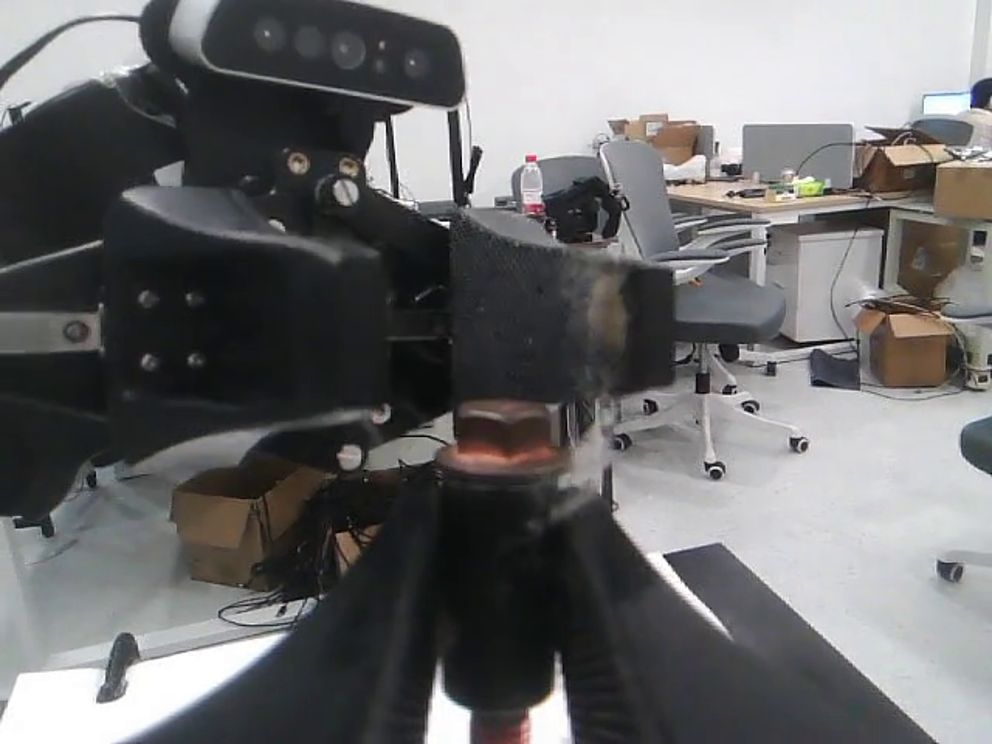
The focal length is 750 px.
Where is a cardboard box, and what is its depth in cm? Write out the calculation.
Location: (901, 341)
Edge pixels: (897, 386), (906, 309)
Span in pixels = √((906 - 897)² + (386 - 309)²) = 78 px
Physical span ≈ 31.8 cm
Distance = focal length · physical span / span in pixels = 750 · 31.8 / 78 = 305.8 cm
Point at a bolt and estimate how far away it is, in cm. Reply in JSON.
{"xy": [298, 163], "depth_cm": 18.2}
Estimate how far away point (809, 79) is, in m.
4.623
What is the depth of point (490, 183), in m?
4.800
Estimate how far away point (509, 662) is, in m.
0.106
